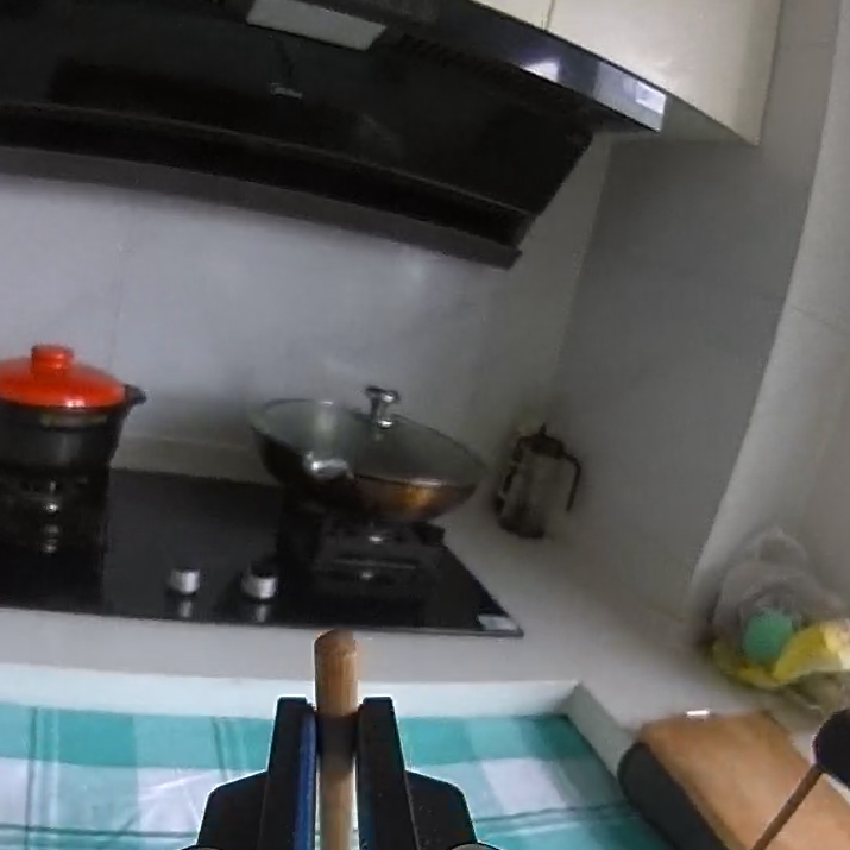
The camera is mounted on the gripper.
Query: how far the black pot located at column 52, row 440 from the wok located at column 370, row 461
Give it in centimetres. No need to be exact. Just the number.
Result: 37
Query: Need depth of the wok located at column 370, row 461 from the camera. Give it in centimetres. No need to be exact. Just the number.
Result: 87
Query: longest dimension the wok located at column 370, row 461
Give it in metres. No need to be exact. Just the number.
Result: 0.30
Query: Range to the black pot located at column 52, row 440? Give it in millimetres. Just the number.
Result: 797
